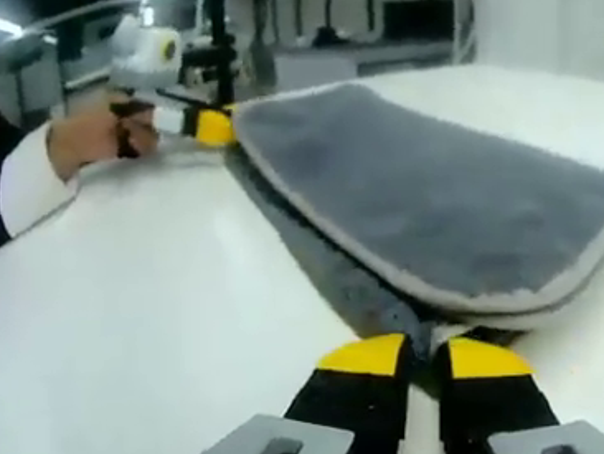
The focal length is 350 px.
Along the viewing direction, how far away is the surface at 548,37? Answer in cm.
about 167 cm
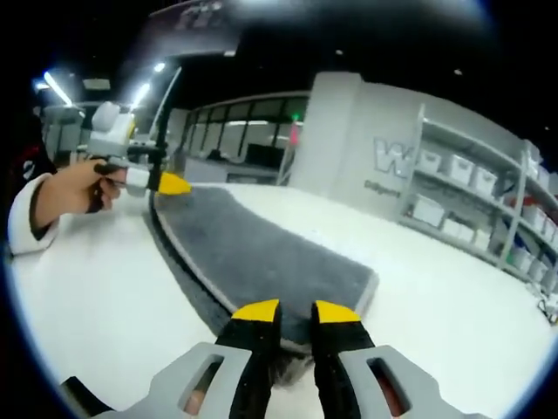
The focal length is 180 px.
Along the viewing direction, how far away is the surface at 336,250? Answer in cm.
about 33 cm
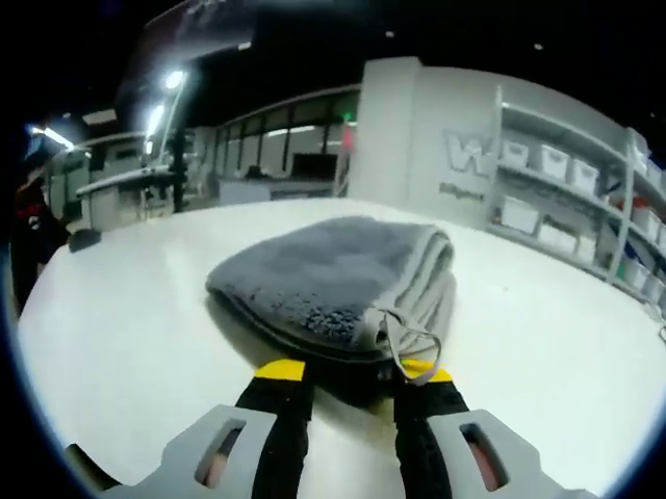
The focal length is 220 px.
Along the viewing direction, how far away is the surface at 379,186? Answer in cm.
about 248 cm
